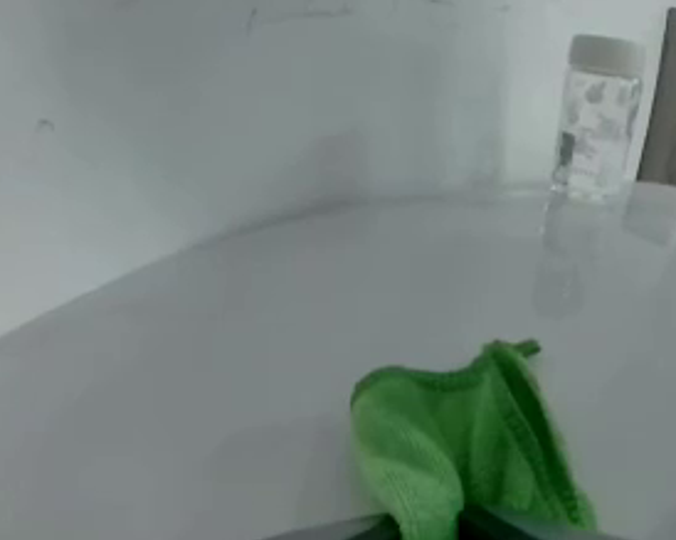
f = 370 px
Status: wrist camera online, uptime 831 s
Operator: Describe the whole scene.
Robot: A bunched green cloth is at the bottom of the view, by the dark gripper at the edge, over a glossy pale surface. Farther back on the right stands a clear container with a light lid, near a whitish wall with a few dark marks. A dark grey object is partly visible at the right edge.
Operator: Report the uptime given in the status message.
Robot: 831 s
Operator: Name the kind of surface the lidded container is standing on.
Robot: It is standing on a smooth, glossy, pale surface with a curved edge.
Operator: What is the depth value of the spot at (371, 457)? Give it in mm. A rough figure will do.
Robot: 105
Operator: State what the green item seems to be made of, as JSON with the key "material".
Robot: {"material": "fabric"}
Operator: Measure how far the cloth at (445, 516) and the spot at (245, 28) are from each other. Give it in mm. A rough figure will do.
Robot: 328
